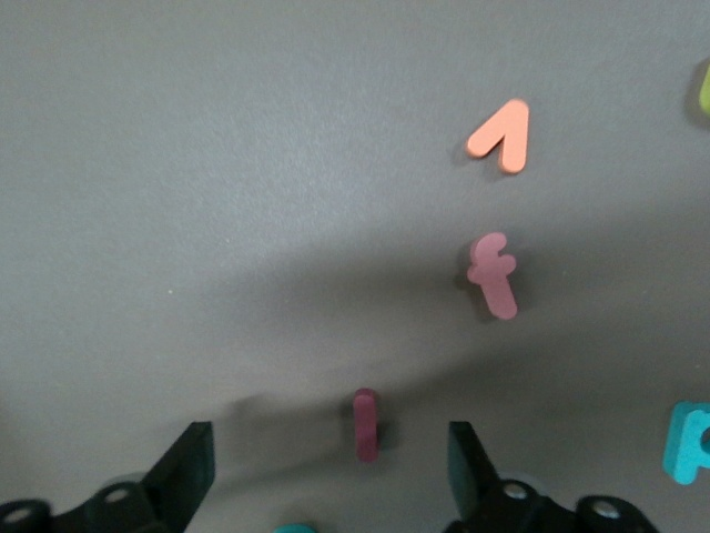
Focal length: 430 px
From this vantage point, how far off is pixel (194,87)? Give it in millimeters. 162 millimeters
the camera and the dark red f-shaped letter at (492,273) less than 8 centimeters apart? no
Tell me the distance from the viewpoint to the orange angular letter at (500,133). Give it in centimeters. 15.6 centimeters
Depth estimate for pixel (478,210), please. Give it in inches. 6.5 inches
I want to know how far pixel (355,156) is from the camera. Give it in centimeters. 16.4 centimeters
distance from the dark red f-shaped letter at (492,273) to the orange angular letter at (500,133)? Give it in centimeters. 5.1 centimeters
